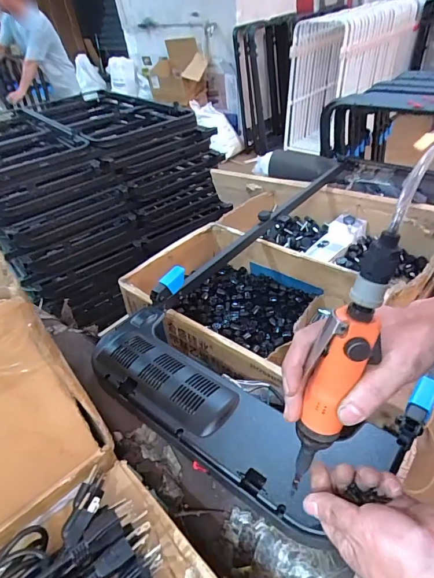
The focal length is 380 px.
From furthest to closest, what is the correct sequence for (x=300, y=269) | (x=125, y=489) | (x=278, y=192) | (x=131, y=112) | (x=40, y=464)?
(x=131, y=112) > (x=278, y=192) > (x=300, y=269) > (x=125, y=489) > (x=40, y=464)

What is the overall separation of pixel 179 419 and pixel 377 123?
1.35m

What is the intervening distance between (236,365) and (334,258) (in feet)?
1.69

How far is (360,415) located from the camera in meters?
0.32

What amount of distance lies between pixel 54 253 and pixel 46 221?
134 millimetres

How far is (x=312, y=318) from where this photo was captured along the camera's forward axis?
36.15 inches

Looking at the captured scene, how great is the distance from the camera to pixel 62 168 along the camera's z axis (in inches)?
58.56

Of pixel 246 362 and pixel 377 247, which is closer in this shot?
pixel 377 247

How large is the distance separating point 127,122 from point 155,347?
2.07 m

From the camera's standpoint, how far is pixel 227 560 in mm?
478

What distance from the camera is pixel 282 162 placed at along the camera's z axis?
1327 millimetres

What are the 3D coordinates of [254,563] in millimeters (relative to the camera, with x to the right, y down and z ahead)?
(44, 324, 453)

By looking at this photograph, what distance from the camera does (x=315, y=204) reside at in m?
1.20

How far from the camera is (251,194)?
1356 millimetres

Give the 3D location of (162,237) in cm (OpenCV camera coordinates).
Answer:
(-26.1, -24.7, 183.2)

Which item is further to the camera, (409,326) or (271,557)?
(271,557)

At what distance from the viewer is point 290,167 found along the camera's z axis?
52.37 inches

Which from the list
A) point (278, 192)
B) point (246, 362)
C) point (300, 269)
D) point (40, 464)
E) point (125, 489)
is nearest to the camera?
point (40, 464)

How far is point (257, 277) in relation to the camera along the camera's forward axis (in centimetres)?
103.5

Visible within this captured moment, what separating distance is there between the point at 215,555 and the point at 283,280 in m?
0.66

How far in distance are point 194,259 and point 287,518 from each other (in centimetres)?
73.0

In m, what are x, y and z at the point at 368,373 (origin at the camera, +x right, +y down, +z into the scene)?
(0.125, 0.070, 0.317)

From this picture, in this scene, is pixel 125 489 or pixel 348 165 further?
pixel 348 165
